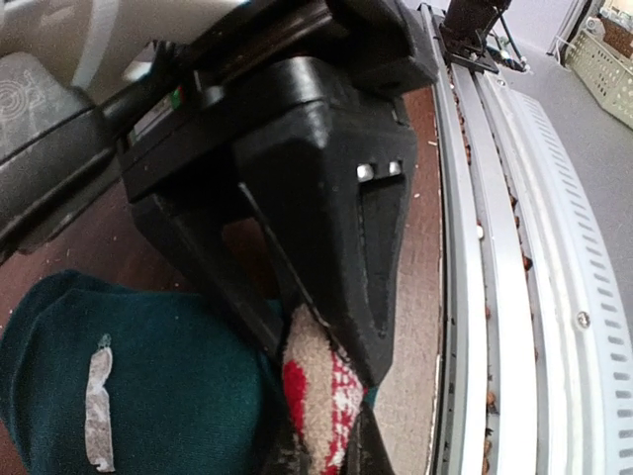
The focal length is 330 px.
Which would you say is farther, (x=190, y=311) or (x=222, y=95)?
(x=190, y=311)

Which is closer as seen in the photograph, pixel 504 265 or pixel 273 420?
pixel 273 420

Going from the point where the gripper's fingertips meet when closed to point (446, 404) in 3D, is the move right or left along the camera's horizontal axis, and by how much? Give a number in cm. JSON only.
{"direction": "right", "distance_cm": 4.8}

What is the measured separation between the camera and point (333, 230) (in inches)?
2.41

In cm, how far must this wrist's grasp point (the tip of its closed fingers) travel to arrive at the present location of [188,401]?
4.6

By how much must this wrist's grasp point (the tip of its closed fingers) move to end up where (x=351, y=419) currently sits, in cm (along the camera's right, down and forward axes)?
(0.5, -1.0, -1.9)

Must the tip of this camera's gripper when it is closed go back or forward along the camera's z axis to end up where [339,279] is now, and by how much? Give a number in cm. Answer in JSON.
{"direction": "back", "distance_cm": 2.5}

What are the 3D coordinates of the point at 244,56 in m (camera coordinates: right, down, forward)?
(-0.016, -0.038, 0.058)

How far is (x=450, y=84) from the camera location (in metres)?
0.279

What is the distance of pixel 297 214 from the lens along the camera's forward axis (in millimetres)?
61

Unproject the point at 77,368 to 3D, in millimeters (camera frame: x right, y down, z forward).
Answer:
(-92, 45, 94)

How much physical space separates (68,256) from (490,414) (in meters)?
0.205

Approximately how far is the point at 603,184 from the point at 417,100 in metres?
0.195

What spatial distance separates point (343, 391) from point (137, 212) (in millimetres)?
73

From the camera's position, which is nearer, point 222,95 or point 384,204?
point 222,95

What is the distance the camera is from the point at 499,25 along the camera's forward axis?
1.380 feet

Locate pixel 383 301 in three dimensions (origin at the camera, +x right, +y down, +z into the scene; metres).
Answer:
(0.017, 0.016, 0.095)

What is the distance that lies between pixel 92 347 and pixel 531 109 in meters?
0.397

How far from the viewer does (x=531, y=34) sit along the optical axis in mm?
477

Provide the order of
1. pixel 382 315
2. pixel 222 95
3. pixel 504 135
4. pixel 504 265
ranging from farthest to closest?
1. pixel 504 135
2. pixel 504 265
3. pixel 382 315
4. pixel 222 95

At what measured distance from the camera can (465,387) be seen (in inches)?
4.86

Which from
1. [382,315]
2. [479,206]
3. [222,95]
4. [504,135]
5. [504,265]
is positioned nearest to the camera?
[222,95]

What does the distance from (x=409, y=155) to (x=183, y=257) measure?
0.233ft

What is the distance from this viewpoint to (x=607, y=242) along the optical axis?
0.186 m

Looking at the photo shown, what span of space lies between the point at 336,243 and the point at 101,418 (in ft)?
0.330

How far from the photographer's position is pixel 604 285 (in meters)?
0.162

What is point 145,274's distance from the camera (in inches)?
5.13
